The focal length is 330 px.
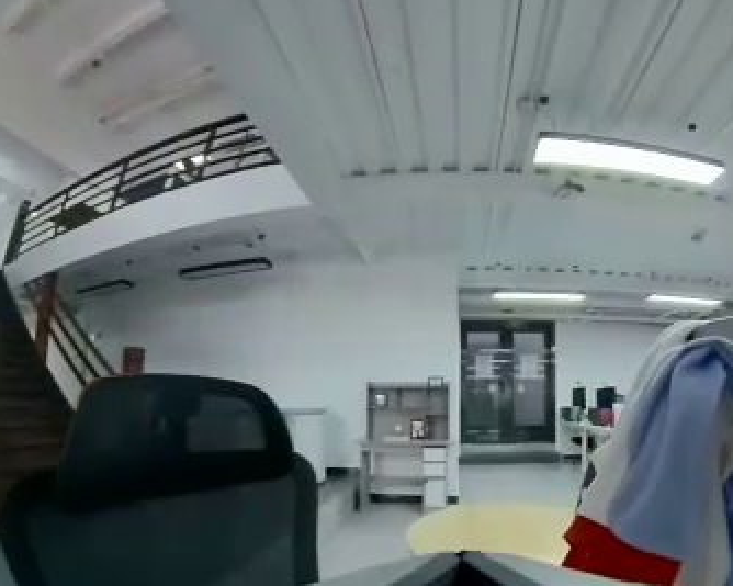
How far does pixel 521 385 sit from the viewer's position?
432.0 cm

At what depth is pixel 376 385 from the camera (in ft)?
11.013

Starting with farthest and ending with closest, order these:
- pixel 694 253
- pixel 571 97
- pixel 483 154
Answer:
pixel 694 253
pixel 483 154
pixel 571 97

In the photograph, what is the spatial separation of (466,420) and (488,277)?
6.789 ft

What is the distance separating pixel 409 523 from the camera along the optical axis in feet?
7.735

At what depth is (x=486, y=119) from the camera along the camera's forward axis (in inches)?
79.12

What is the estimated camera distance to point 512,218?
3004 millimetres

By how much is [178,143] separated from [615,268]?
17.968ft

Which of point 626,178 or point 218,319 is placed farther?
point 218,319

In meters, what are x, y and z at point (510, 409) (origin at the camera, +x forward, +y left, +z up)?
(4.240, -2.051, -1.637)

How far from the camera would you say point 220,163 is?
3527 millimetres

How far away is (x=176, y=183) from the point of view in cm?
378.5

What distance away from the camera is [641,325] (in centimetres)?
417.2

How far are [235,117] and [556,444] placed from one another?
577.2 cm

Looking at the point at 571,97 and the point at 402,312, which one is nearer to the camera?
the point at 571,97

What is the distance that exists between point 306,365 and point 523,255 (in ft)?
9.252

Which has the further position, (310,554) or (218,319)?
(218,319)

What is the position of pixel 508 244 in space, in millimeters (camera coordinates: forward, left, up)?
(3504, -1522, 589)

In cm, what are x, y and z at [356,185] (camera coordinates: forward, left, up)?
(275.2, 9.3, 86.0)

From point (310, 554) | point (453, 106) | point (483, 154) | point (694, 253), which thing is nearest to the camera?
point (310, 554)

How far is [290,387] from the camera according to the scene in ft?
12.004

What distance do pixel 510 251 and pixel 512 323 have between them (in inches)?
59.21

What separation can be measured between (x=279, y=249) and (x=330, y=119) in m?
2.121
